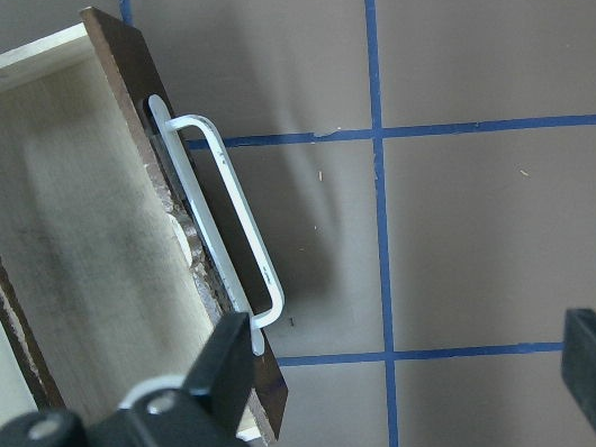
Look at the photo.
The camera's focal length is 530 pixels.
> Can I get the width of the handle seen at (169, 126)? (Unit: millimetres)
About 36 millimetres.
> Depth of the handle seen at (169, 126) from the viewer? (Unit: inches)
About 14.3 inches.
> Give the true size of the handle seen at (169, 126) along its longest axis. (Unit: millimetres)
About 161 millimetres.
